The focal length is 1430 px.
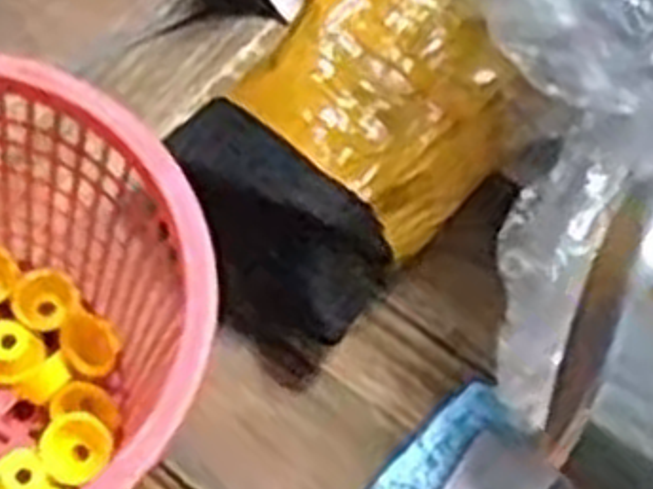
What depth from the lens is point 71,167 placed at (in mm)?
483

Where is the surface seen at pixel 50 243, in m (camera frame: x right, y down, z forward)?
(-0.101, 0.000, 0.518)

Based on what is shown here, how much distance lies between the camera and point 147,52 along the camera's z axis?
59.3cm

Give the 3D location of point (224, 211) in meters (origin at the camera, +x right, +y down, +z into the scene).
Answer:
(-0.036, -0.012, 0.510)

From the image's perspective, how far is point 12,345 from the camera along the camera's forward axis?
51.0cm

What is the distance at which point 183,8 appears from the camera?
60.1cm

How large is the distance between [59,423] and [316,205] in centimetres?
11.9

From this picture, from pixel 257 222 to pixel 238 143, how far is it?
29mm

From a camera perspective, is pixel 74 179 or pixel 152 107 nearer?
pixel 74 179

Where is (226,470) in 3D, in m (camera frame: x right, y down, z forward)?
(-0.036, 0.081, 0.508)

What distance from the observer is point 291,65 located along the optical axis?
1.689ft

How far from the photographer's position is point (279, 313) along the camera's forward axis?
1.684 feet

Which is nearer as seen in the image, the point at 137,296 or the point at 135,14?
the point at 137,296

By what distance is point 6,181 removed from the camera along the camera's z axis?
501mm

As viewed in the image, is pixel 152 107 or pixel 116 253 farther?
pixel 152 107

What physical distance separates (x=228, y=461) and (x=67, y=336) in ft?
0.24

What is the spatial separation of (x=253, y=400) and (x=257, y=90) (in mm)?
113

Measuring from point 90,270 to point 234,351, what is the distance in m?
0.06

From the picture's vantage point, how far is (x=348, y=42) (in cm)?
51.3

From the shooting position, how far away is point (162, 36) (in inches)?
23.45

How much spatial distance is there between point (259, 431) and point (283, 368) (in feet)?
0.09
